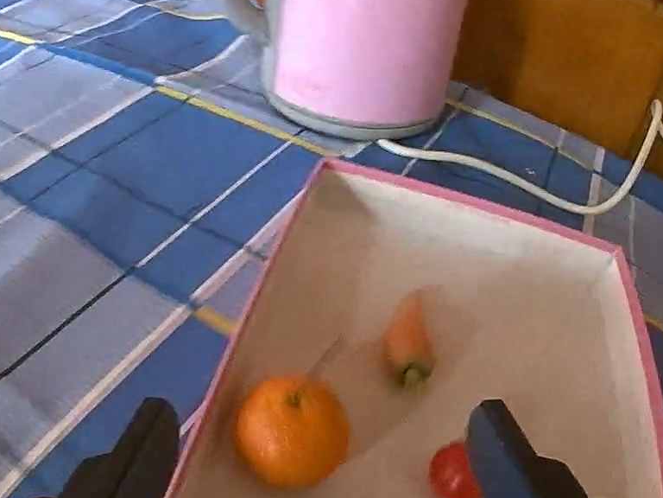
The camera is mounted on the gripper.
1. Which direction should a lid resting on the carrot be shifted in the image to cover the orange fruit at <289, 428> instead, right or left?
Left.
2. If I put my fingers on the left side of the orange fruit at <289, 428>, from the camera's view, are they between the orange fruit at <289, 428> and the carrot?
No.
